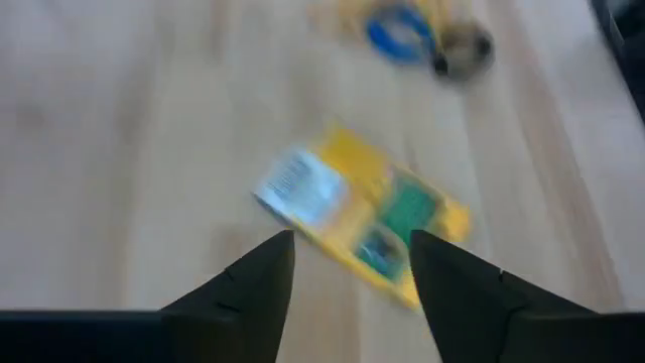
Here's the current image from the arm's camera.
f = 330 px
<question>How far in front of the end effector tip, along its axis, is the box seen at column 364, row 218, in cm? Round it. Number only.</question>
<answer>9</answer>
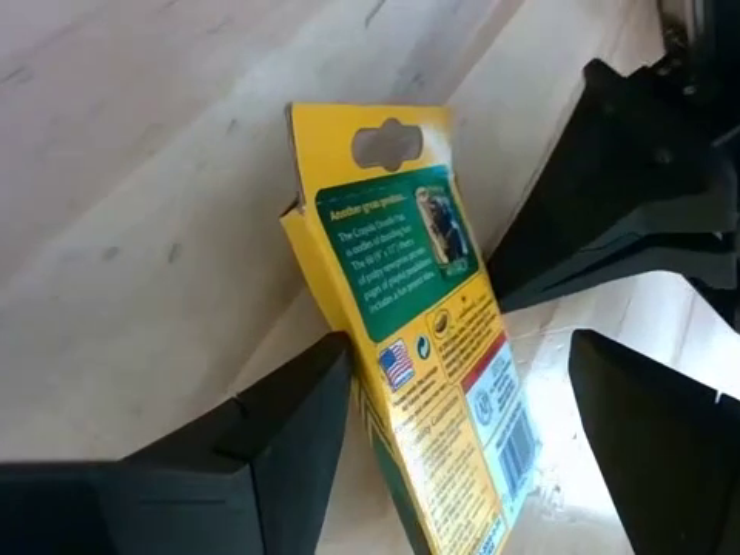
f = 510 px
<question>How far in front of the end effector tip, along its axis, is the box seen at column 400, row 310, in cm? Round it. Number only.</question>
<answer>1</answer>
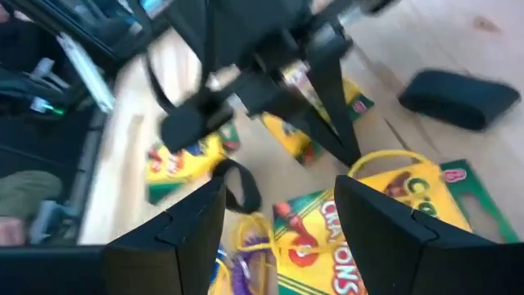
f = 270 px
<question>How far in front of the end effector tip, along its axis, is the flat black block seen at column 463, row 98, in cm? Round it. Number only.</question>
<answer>5</answer>
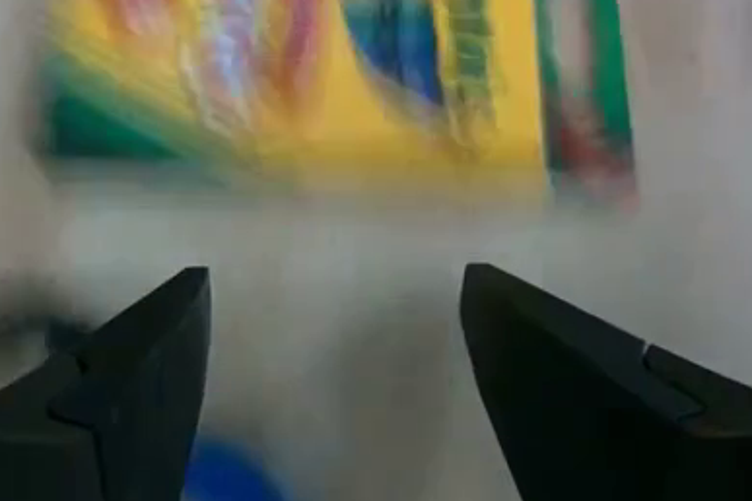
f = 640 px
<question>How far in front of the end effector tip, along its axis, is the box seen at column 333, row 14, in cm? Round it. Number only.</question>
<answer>4</answer>
